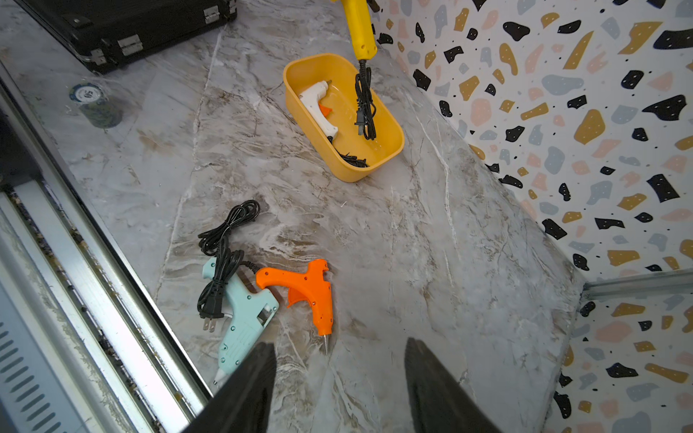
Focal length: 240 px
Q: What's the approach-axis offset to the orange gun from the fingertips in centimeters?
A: 21.2 cm
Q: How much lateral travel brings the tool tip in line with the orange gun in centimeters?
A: left 5.0 cm
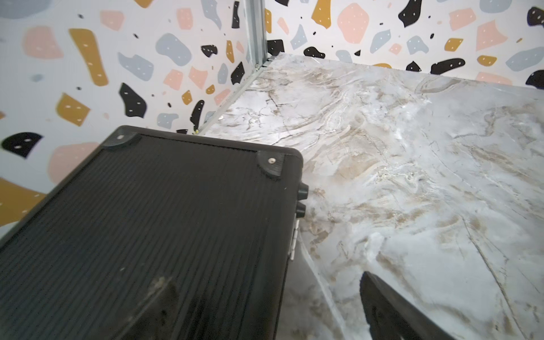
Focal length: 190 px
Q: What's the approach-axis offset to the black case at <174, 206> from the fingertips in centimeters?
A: 5.5 cm
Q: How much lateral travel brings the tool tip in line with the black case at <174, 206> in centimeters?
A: left 7.0 cm
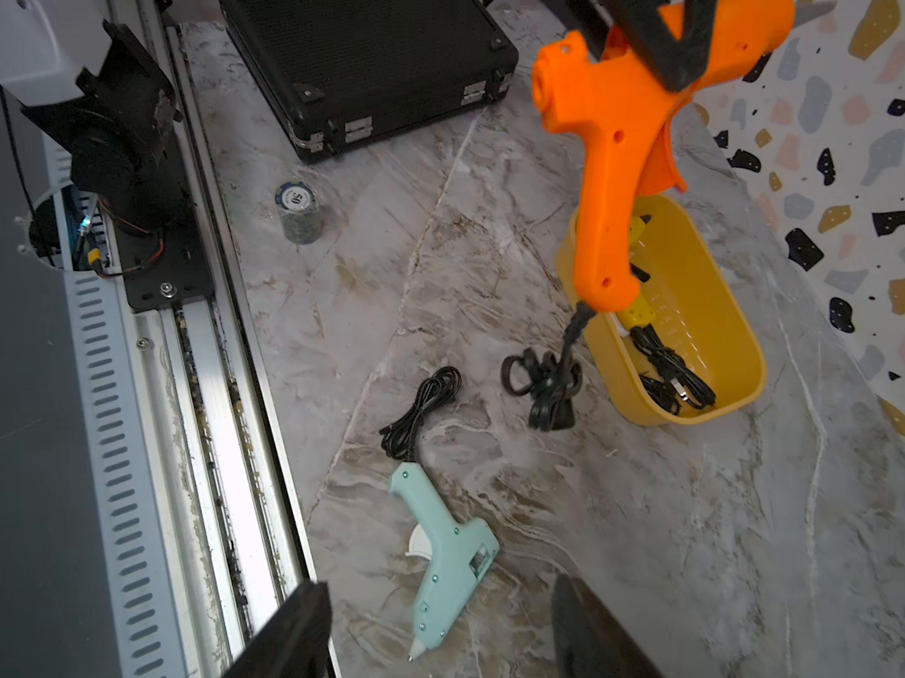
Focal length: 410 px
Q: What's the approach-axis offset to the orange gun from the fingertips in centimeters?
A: 13.3 cm
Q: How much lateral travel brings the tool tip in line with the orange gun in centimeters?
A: right 6.8 cm
